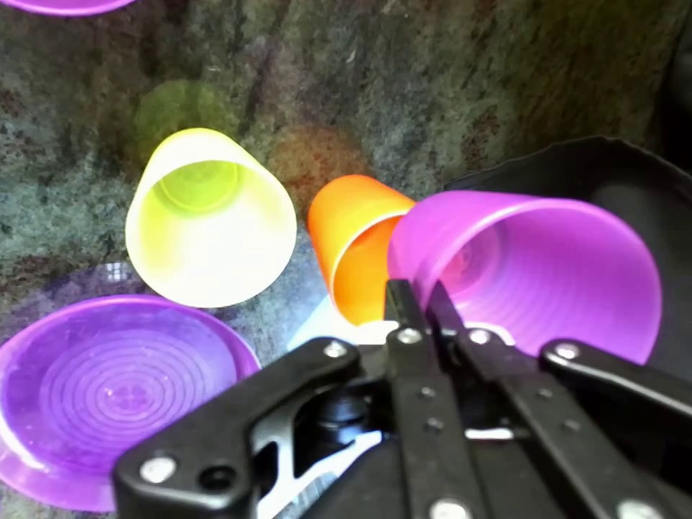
Along the camera's viewing axis, the table located at column 22, row 202 is 0.282m out.
Along the camera's viewing axis, the purple cup located at column 531, row 266 is 0.209m out.
Along the camera's viewing axis, pixel column 1, row 218 is 0.282m out.
Along the camera's viewing axis, pixel column 6, row 157 is 0.269m out.
Along the camera's viewing axis, pixel column 5, row 488 is 0.367m out.
